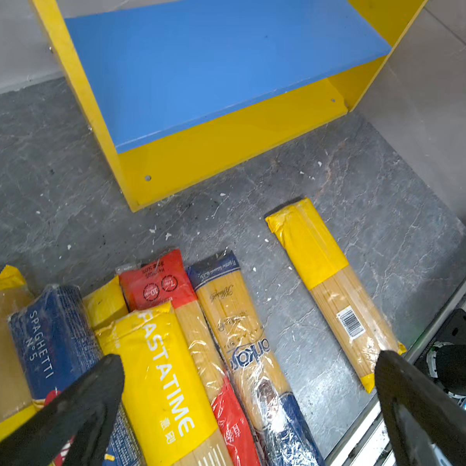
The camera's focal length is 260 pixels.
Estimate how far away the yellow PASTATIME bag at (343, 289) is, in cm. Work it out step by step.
Physical span ≈ 7.4 cm
Edge pixels: (317, 305), (359, 280)
Apparent span = √((359 − 317)² + (305 − 280)²) = 49 px
Distance from the camera = focal length × physical span / apparent span = 260 × 7.4 / 49 = 39.3 cm
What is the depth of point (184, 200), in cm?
42.9
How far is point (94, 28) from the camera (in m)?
0.338
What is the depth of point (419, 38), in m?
0.503
